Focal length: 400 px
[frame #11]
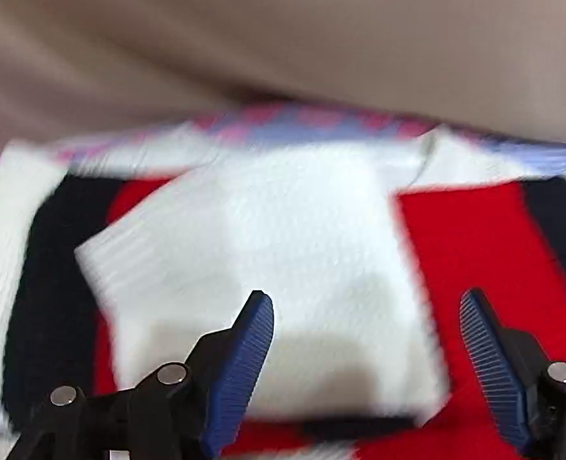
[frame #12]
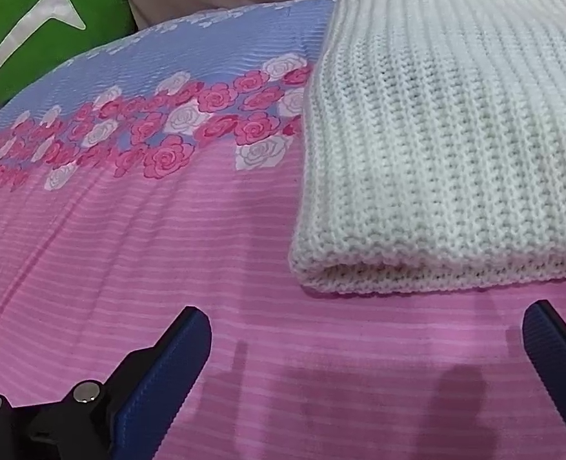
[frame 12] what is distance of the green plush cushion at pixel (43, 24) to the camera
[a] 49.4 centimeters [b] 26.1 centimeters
a
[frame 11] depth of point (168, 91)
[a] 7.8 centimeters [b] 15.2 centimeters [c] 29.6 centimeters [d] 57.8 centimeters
c
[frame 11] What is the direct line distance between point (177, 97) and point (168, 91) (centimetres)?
1.0 centimeters
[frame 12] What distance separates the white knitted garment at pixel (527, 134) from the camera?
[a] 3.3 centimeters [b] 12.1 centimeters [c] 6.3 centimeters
b
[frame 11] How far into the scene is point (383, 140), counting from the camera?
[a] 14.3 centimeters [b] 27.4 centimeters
b
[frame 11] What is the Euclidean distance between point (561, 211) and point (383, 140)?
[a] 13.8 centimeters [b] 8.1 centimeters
a
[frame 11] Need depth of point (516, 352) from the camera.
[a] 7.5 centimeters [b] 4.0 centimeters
a
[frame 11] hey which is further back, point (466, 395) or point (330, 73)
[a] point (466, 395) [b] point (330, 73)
b
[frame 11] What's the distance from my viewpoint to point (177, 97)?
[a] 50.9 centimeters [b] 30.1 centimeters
b
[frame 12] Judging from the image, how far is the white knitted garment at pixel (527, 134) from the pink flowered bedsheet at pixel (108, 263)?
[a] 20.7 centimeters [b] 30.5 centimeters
a
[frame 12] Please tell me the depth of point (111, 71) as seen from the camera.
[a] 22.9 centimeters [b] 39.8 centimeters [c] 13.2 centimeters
b
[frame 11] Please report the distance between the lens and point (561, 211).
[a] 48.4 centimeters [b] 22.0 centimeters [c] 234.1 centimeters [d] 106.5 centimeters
b
